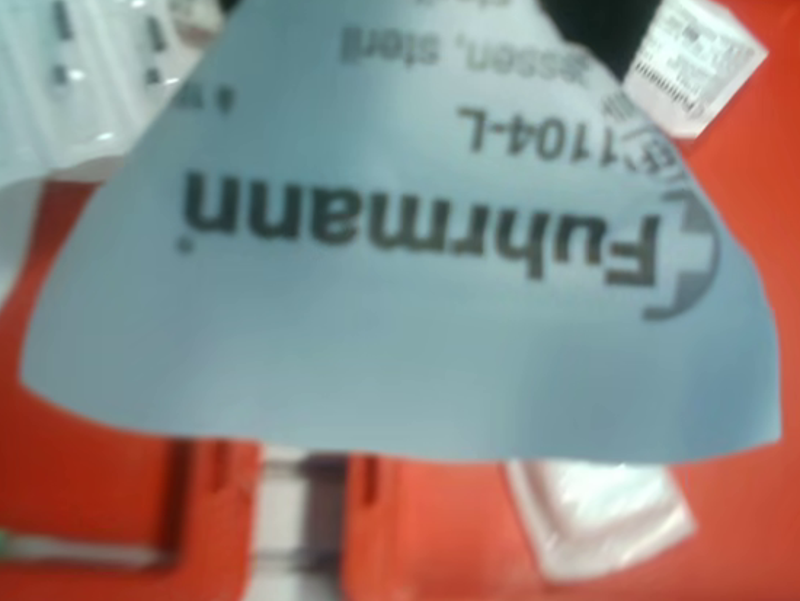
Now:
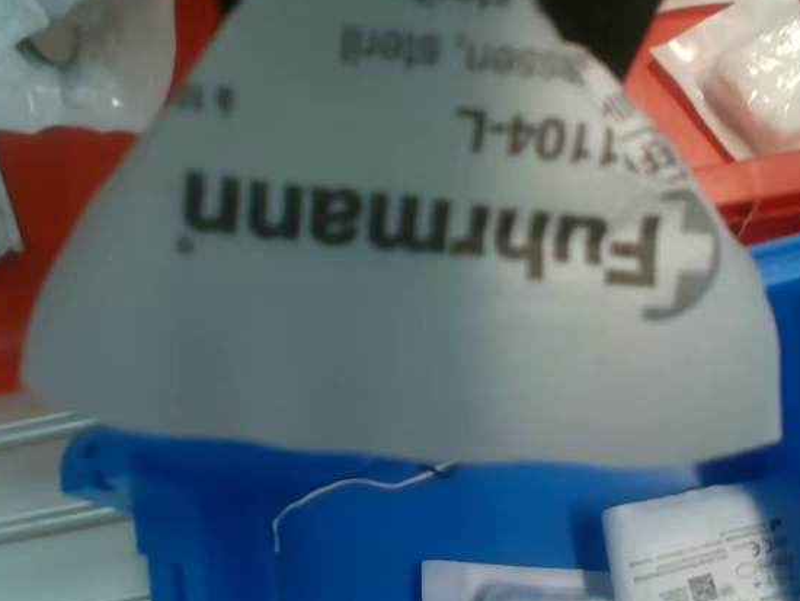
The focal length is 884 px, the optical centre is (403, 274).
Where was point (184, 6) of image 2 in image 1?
[47, 212]
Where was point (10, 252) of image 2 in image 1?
out of view
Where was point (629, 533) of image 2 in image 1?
out of view
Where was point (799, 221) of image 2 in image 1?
out of view
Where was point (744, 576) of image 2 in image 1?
out of view
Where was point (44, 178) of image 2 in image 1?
out of view
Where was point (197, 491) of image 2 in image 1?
out of view
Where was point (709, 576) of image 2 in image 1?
out of view
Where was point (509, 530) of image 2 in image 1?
out of view
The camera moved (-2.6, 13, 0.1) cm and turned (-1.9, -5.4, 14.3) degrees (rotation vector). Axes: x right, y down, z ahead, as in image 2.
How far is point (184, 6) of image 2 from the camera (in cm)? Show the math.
Same point in image 1: (47, 212)
Lens distortion: small
With the camera's turn undone = (47, 212) rotated by (1.9, 5.4, -14.3) degrees = (132, 262)
Parallax in y = 262 - 6 = 256 px
Pixels from centre = 262 - 274 = -12 px
Depth = (focal length · move down - pixels from centre · move ahead) / parallax = (884 · 13 - (-12) · 0.1) / 256 = (11492 - (-1.2)) / 256 = 11493.2 / 256 = 44.9 cm
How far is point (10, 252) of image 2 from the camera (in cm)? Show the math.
Same point in image 1: out of view, so can't triangulate
Depth ≈ 40.9 cm
